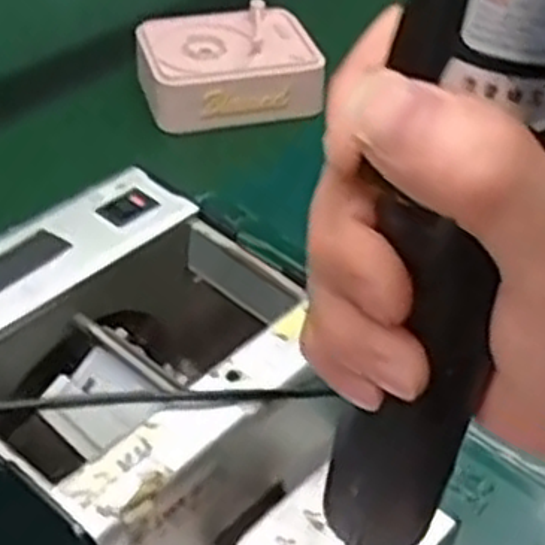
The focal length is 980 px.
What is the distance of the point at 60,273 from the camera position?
351 millimetres

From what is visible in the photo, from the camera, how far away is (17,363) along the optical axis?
359mm

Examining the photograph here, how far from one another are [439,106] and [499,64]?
1.4cm

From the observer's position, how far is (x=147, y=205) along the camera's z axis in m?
0.382

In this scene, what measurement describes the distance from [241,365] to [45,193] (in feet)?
1.580

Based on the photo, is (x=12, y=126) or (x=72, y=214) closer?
(x=72, y=214)

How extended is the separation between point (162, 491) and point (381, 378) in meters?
0.093

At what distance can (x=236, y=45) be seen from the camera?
72.3 centimetres

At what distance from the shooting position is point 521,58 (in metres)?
0.182

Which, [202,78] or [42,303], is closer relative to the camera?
[42,303]

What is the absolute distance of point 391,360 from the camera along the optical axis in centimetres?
23.0

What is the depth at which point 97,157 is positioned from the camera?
778 millimetres

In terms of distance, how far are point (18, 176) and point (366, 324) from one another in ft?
1.901

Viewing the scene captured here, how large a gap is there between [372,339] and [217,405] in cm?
9.8

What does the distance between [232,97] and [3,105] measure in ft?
0.605

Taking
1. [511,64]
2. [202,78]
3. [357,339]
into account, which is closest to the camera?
[511,64]

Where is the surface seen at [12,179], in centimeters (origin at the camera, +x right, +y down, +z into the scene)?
(-19.7, -7.1, 75.9)

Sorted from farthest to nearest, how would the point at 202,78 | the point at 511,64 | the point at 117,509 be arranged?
the point at 202,78 → the point at 117,509 → the point at 511,64

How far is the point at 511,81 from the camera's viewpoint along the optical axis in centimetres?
18.5

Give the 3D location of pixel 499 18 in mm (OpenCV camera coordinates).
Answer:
(42, -47, 179)

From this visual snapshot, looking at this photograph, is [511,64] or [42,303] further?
[42,303]

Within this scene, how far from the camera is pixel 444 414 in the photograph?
0.909 feet

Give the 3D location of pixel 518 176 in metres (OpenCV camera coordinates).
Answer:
(0.046, -0.018, 0.182)
